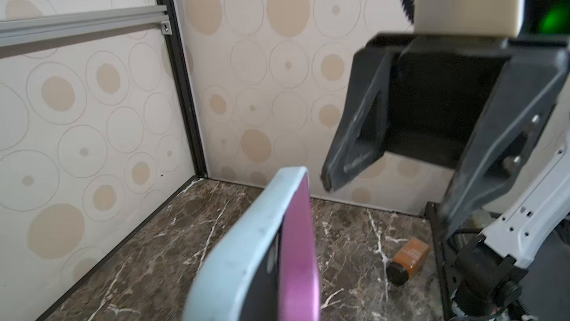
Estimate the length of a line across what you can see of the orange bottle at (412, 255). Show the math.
True span: about 10.9 cm
Endpoints: (390, 281), (424, 242)
Span in pixels = sqrt((424 - 390)^2 + (281 - 242)^2) = 52 px
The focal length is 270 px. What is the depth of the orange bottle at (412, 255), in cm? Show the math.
Depth = focal length * true span / span in pixels = 270 * 10.9 / 52 = 56.6 cm
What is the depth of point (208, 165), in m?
0.95
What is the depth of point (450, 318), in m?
0.49
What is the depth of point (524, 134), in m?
0.13
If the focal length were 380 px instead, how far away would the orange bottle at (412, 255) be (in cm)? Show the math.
Depth = focal length * true span / span in pixels = 380 * 10.9 / 52 = 79.7 cm
